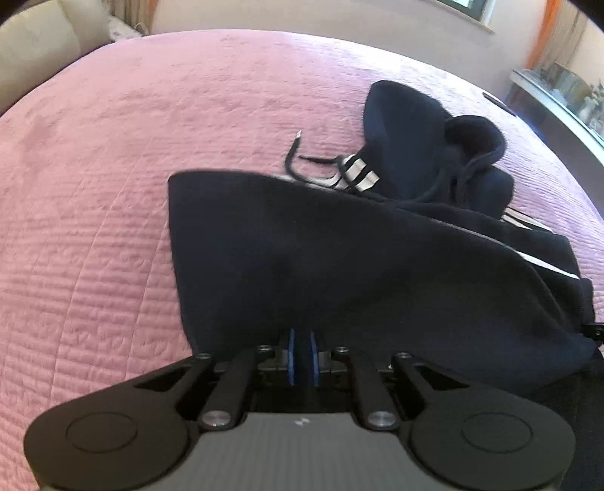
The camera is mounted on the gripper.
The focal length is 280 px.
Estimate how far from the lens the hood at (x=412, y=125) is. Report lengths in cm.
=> approximately 29.6 centimetres
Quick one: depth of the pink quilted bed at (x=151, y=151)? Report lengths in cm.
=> approximately 27.1 centimetres
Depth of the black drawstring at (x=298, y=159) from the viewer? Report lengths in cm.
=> approximately 28.9 centimetres
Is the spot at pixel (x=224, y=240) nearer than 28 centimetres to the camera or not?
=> yes
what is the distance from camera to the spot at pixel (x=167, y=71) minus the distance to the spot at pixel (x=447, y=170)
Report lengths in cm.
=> approximately 16.5 centimetres
